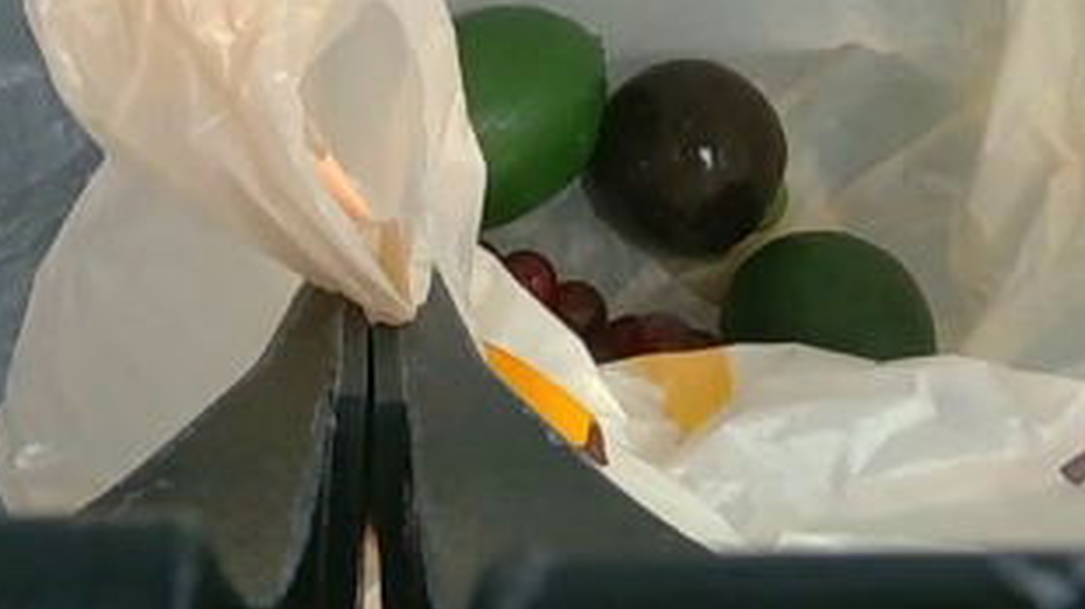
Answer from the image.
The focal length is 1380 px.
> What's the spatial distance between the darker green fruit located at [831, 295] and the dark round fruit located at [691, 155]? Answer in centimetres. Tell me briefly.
Straight line: 5.9 centimetres.
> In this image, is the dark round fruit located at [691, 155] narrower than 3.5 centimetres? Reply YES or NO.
NO
